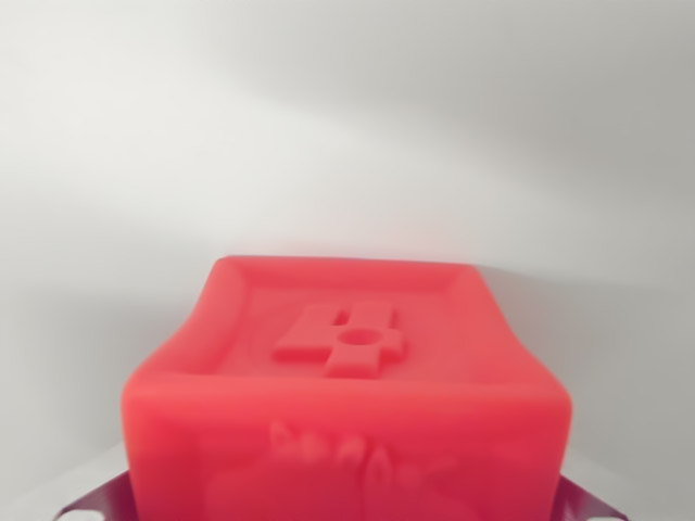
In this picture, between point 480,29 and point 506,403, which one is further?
point 480,29

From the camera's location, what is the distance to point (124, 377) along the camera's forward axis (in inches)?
4.77

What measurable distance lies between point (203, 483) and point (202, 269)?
0.170 ft

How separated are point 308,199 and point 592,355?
0.069m

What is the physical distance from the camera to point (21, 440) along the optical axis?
126 mm

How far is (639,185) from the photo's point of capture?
109 millimetres

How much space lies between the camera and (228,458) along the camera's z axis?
2.73 inches

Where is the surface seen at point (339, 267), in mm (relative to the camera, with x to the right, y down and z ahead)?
(-3, 1, 104)

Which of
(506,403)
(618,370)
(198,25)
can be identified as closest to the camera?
(506,403)

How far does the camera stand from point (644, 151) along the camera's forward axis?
0.350 ft

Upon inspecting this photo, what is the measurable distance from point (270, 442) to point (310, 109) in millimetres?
63

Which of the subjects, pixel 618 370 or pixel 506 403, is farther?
pixel 618 370

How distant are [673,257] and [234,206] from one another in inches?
3.53

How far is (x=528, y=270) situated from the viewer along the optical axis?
11.4cm

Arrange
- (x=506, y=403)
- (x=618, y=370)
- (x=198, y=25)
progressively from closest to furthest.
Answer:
(x=506, y=403) < (x=198, y=25) < (x=618, y=370)

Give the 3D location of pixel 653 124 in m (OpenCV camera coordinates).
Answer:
(0.056, -0.026, 0.105)

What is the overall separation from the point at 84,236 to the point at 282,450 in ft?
0.227

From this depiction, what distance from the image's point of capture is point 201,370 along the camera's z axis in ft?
0.246

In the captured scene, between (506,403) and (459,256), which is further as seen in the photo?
(459,256)

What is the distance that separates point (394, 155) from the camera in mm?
107

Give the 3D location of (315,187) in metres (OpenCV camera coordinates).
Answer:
(-0.008, -0.015, 0.109)

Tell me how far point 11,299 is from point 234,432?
0.076 meters

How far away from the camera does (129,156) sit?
107 millimetres
